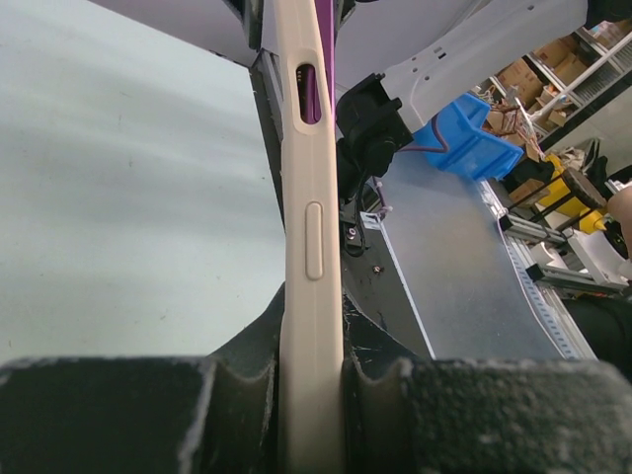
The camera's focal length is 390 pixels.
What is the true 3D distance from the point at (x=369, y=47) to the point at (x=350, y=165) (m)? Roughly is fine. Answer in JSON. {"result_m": 0.37}
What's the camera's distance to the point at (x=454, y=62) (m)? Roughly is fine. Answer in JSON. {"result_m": 0.39}
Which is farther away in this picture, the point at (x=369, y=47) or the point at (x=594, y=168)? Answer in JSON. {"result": "point at (x=594, y=168)"}
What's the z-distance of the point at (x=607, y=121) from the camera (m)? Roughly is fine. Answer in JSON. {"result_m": 3.52}
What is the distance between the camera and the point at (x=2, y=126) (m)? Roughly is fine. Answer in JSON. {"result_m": 0.32}
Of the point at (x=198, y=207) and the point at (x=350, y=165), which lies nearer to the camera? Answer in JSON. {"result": "point at (x=198, y=207)"}
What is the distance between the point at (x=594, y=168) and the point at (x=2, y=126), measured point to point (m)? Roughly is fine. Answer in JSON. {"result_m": 4.40}
